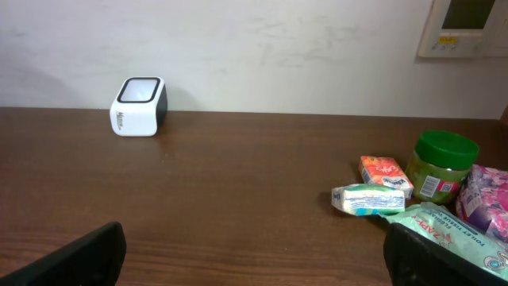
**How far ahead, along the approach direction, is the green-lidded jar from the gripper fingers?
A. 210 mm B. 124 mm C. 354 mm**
A

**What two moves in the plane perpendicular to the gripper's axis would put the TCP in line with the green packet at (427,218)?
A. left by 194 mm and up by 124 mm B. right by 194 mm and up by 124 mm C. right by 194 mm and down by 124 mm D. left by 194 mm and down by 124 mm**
C

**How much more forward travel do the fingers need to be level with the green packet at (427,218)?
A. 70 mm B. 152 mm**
B

